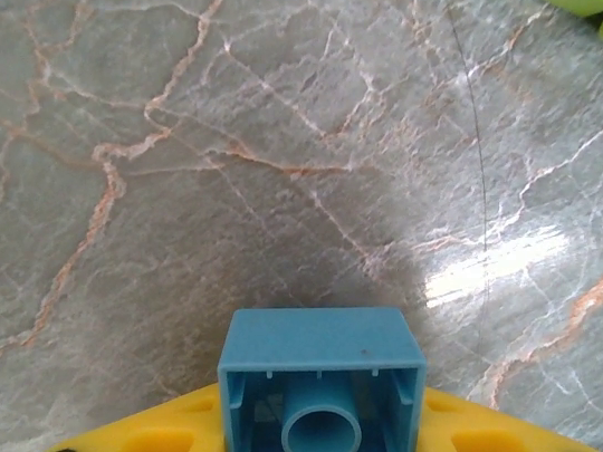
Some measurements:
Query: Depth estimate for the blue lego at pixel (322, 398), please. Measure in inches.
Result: approximately 2.8 in
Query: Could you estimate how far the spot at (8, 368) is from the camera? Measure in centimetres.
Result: approximately 8.9 cm
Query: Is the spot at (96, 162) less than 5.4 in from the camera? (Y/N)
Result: Y
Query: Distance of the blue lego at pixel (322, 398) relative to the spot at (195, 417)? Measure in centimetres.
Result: approximately 2.2 cm
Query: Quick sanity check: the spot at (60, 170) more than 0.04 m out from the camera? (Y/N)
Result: Y
